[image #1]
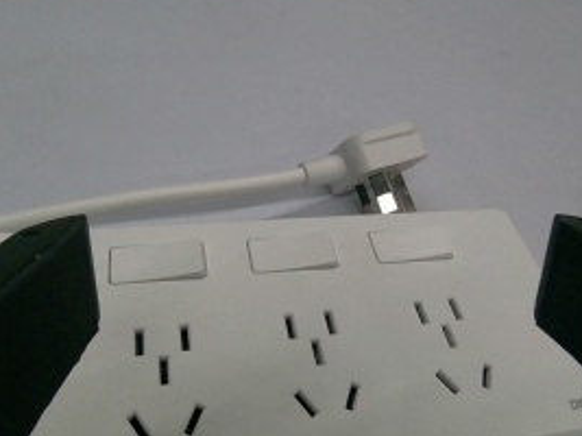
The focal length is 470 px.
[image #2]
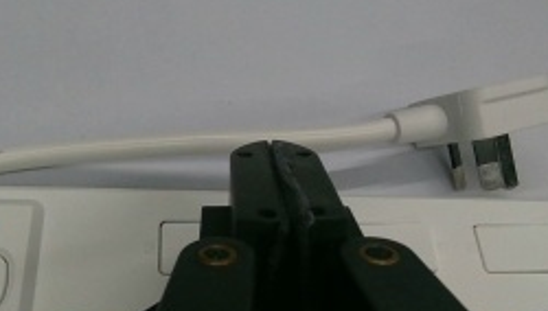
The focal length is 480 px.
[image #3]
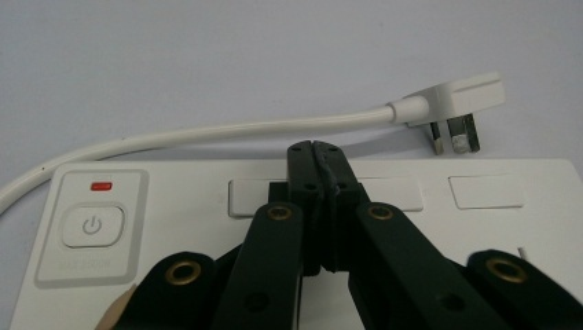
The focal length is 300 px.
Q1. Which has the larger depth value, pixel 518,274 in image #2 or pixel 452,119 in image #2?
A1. Pixel 452,119 in image #2.

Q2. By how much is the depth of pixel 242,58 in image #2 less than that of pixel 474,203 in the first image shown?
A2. 4.4 cm.

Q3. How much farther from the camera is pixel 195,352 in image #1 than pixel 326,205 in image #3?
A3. 5.1 cm.

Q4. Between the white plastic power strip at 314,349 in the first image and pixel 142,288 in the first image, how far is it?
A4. 5.5 cm.

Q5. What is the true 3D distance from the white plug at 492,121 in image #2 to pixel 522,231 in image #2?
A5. 3.4 cm.

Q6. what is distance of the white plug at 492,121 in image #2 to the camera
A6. 15.1 cm.

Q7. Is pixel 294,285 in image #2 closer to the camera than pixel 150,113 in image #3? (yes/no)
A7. Yes.

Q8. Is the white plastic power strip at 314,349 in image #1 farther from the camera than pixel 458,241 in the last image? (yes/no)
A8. Yes.

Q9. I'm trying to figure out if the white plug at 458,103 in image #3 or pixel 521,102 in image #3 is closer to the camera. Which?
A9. The white plug at 458,103 in image #3.

